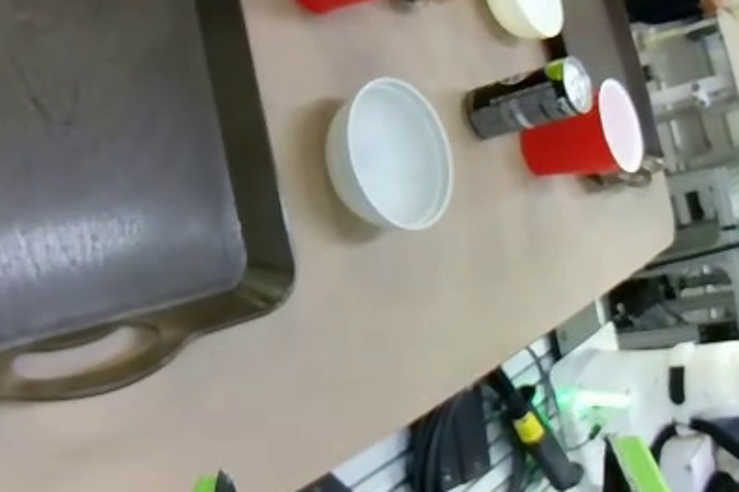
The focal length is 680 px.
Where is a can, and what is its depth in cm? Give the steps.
Pixel: (545, 96)
Edges: (521, 76), (537, 124)
Size in pixels = √((537 - 521)² + (124 - 76)²) = 51 px
Physical size ≈ 4.5 cm
Distance = focal length · physical size / size in pixels = 680 · 4.5 / 51 = 60.0 cm
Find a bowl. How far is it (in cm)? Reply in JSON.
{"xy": [386, 139], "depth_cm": 53.2}
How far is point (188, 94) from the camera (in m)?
0.42
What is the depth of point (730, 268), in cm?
269.5
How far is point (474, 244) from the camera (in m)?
0.63
